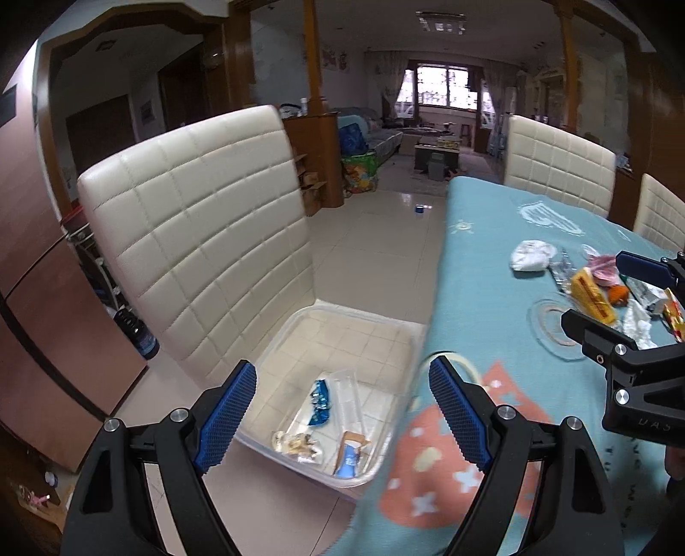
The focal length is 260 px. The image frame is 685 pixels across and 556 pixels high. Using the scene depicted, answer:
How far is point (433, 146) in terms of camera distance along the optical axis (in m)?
2.80

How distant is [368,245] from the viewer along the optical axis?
1.76 m

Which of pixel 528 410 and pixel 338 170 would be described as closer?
pixel 528 410

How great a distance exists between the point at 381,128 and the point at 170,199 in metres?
5.02

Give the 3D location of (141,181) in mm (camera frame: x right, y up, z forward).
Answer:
(-257, 140, 241)

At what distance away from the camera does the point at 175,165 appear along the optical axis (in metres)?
0.28

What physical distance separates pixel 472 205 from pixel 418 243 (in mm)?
1354

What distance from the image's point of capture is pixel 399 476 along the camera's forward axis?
13.4 cm

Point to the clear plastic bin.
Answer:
(377,329)

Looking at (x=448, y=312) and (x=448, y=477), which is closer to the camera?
(x=448, y=477)

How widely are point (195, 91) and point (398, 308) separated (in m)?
3.08

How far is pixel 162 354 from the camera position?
1133 mm

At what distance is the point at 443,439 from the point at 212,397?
14.3 centimetres

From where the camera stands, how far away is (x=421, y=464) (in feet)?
0.44

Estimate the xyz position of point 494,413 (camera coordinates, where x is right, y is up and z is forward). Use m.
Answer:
(0.050, -0.040, 0.069)

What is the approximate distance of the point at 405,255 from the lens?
64.36 inches

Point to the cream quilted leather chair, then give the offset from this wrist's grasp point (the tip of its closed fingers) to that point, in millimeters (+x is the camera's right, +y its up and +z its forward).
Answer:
[192, 222], offset (-218, 134, 197)

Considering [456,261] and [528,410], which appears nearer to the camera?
[528,410]

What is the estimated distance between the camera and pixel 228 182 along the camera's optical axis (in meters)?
0.37
